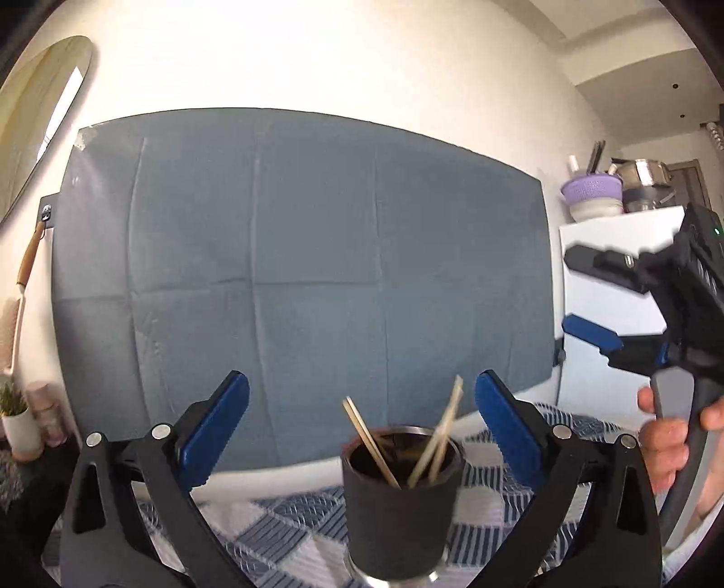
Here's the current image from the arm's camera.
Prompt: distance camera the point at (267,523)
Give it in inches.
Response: 10.1 in.

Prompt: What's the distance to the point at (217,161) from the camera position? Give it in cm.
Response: 35.4 cm.

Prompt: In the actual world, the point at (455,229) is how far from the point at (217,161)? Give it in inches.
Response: 17.7 in.

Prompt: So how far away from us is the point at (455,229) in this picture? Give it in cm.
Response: 52.6 cm.

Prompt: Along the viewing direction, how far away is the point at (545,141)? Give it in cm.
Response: 72.8 cm.

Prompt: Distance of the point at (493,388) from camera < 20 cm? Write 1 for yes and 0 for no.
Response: 1

